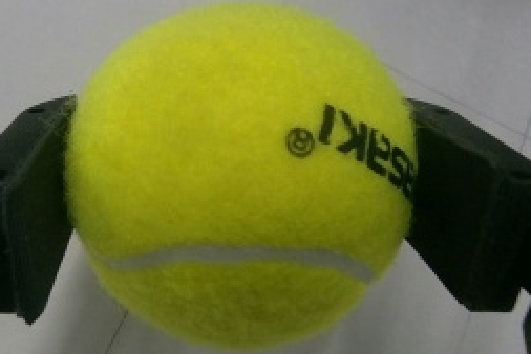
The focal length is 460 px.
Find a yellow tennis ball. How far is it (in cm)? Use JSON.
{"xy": [242, 156], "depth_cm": 7.5}
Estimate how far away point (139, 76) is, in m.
0.08
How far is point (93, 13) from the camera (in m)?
0.15
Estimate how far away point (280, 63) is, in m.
0.08
